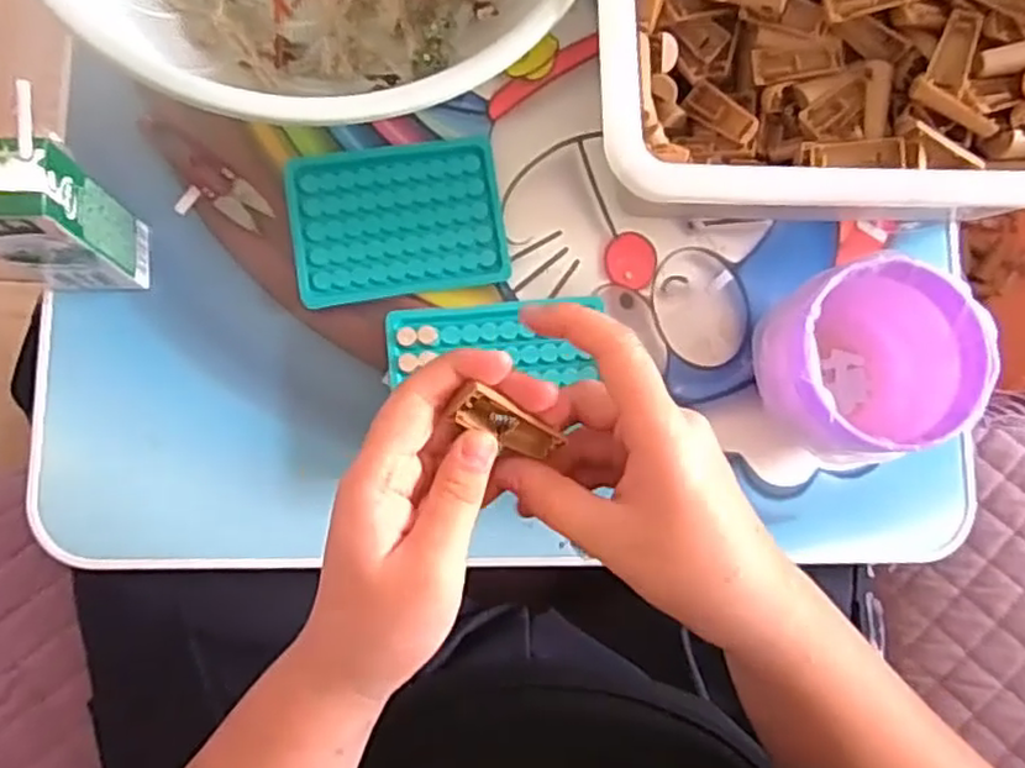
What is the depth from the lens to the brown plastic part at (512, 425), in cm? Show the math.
Edge pixels: (456, 395), (551, 452)
True span across the line of sight ≈ 4.4 cm
Span in pixels = √((551 − 456)² + (452 − 395)²) = 111 px
Focal length ≈ 790 px
Depth = focal length × true span ÷ span in pixels = 790 × 4.4 ÷ 111 = 31.3 cm
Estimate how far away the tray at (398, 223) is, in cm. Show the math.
Edge pixels: (291, 239), (502, 210)
True span across the line of sight ≈ 13.6 cm
Span in pixels = √((502 − 291)² + (239 − 210)²) = 213 px
Depth = focal length × true span ÷ span in pixels = 790 × 13.6 ÷ 213 = 50.4 cm
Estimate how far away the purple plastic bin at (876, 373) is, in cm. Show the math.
Edge pixels: (752, 359), (999, 359)
True span across the line of sight ≈ 14.9 cm
Span in pixels = 999 − 752 = 247 px
Depth = focal length × true span ÷ span in pixels = 790 × 14.9 ÷ 247 = 47.7 cm
